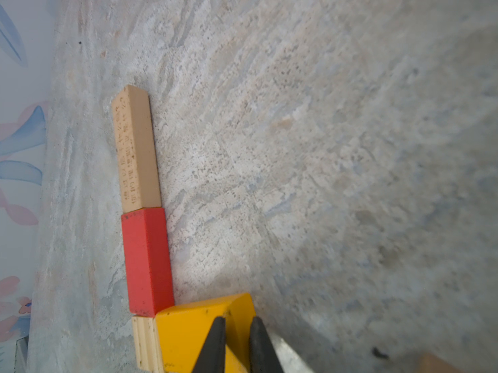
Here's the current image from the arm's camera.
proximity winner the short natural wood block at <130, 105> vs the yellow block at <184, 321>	the yellow block
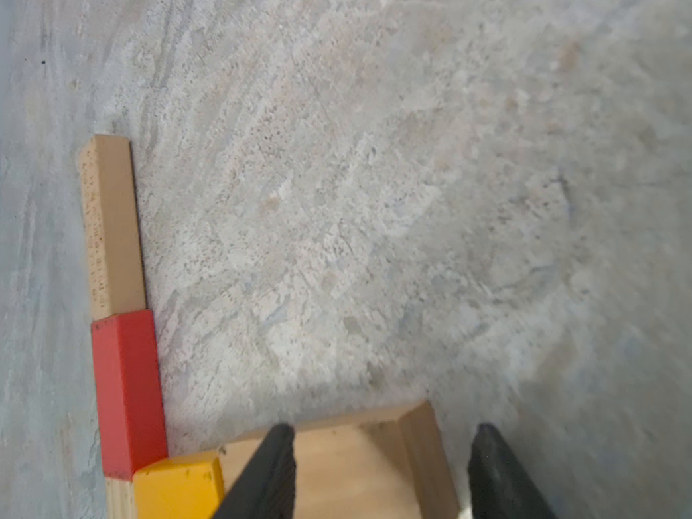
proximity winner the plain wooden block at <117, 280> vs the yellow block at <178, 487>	the yellow block
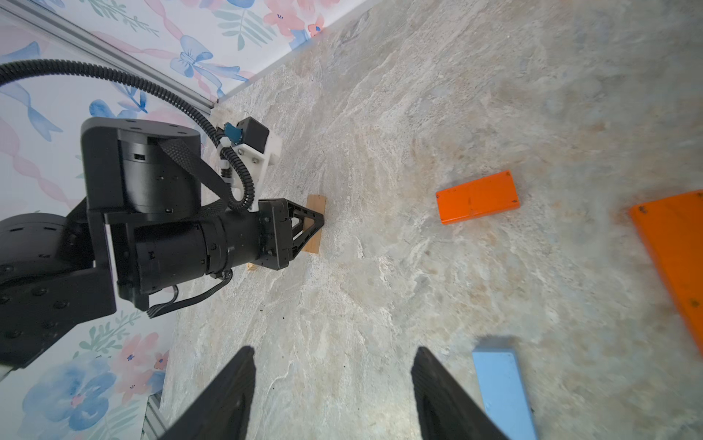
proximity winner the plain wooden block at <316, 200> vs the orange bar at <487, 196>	the orange bar
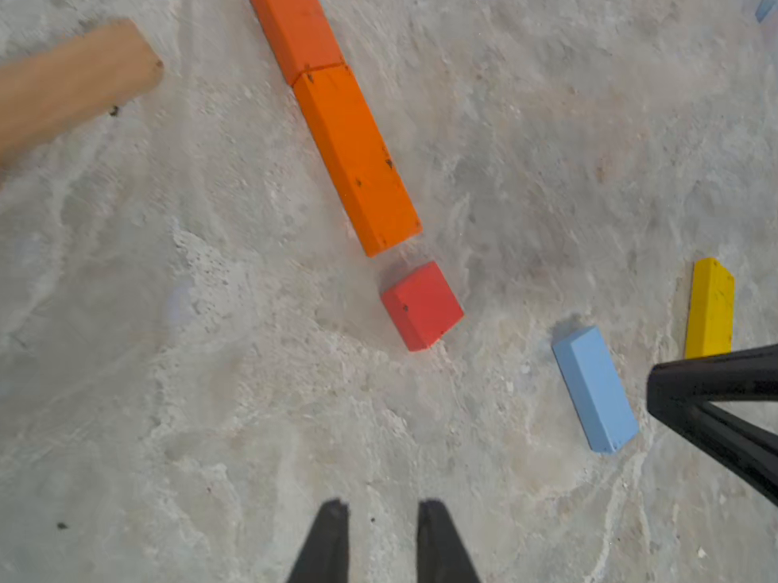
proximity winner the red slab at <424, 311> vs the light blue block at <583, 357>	the red slab
